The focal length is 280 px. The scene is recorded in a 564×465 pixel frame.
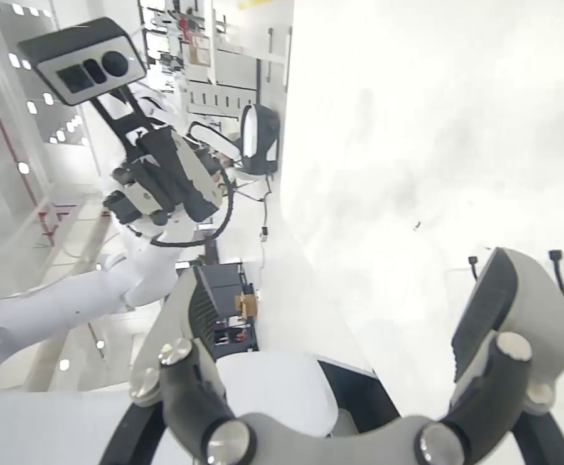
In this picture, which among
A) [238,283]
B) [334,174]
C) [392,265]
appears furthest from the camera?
[238,283]

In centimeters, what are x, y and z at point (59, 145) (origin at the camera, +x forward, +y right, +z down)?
(617.2, -391.0, -154.1)

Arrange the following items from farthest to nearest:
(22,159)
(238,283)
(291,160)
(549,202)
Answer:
1. (22,159)
2. (238,283)
3. (291,160)
4. (549,202)

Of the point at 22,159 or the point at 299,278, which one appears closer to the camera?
the point at 299,278

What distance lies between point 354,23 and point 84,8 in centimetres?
702.3

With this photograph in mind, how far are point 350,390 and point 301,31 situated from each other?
2.543 feet

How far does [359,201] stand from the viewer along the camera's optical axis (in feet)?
1.14

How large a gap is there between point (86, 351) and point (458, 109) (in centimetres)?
598.9

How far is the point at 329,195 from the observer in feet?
1.42

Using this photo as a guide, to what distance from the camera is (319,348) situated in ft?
7.54

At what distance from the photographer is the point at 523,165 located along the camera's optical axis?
152 mm

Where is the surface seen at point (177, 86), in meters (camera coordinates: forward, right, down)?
(2.639, -0.819, -1.209)

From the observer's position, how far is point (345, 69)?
0.37 meters

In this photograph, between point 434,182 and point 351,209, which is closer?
point 434,182

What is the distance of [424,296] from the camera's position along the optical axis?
24.2cm

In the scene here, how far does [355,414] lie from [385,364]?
1.554 ft

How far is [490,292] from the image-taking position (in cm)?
7.4

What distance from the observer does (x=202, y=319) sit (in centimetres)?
10.5

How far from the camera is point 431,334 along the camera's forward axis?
23.4 cm

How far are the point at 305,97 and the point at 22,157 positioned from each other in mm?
7133

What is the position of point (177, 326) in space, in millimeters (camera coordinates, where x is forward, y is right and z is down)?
(97, -32, 31)

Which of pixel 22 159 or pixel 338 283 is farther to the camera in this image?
pixel 22 159

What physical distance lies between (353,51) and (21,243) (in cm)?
731.4
